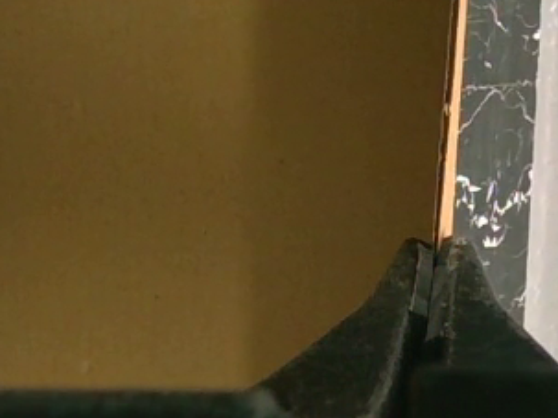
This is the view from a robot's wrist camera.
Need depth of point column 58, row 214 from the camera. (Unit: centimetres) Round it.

roughly 21 cm

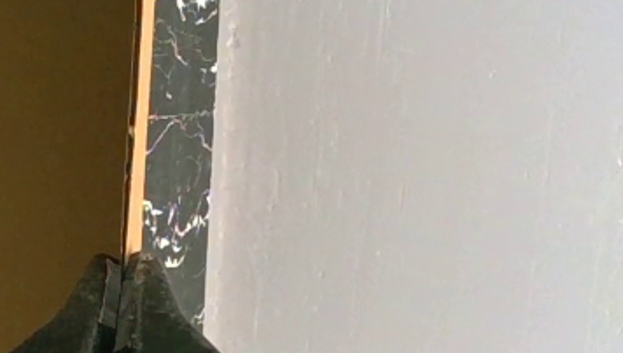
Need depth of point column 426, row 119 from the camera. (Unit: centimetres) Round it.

roughly 58 cm

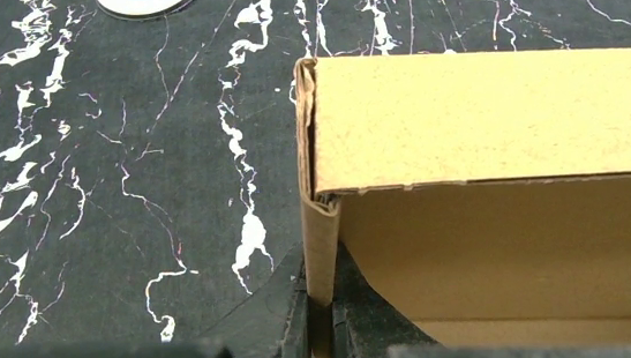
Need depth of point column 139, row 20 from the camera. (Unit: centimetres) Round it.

roughly 31 cm

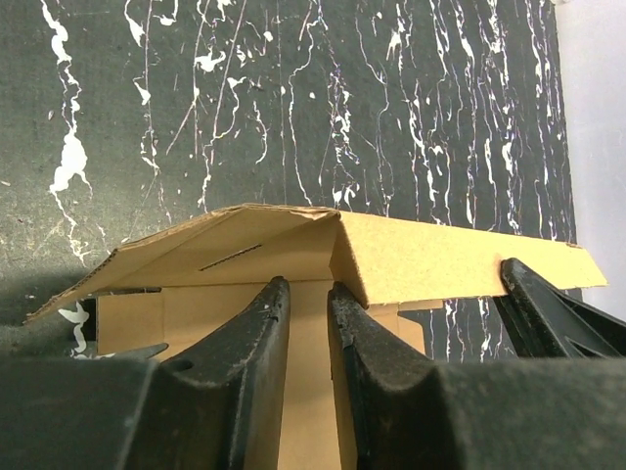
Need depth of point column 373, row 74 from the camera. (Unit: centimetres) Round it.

roughly 35 cm

